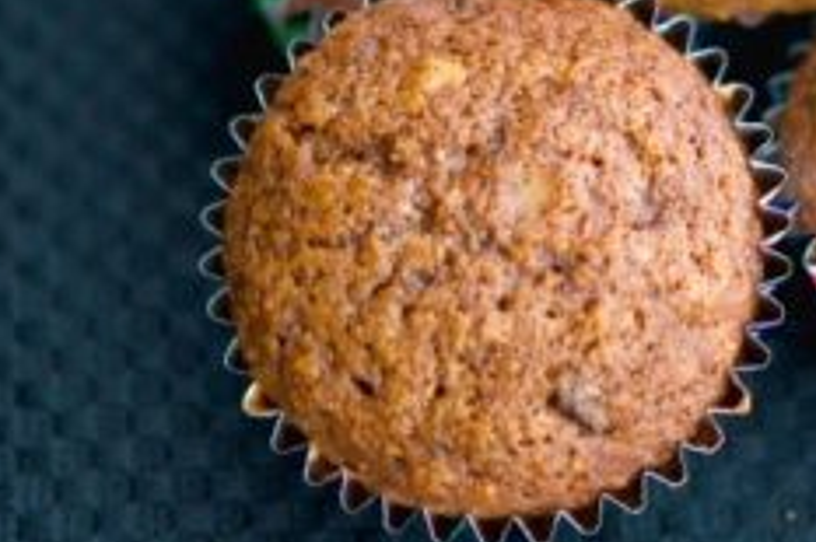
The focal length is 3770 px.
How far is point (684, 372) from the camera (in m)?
0.429
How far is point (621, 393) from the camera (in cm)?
42.4
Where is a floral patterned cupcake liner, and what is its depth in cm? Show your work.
Location: (740, 368)
Edges: (341, 501), (719, 54)
Size in the image = √((719 − 341)² + (501 − 54)²) = 585 px
Actual size ≈ 7.0 cm
Distance = focal length × actual size / size in the image = 3770 × 7.0 / 585 = 45.1 cm
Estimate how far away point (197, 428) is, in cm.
46.8
